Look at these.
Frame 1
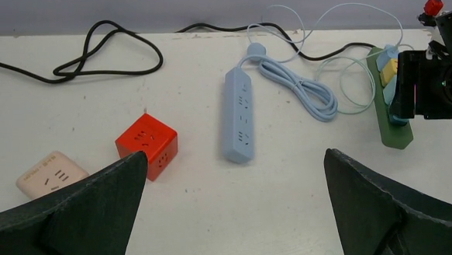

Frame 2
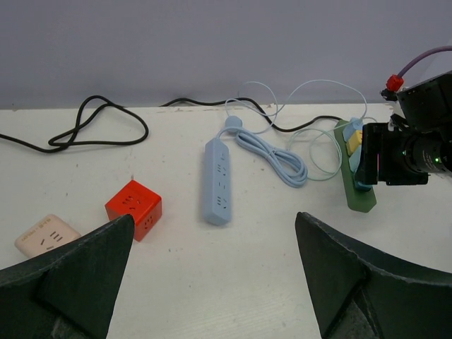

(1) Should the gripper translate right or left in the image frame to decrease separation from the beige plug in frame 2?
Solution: Left
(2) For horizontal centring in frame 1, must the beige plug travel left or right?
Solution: Right
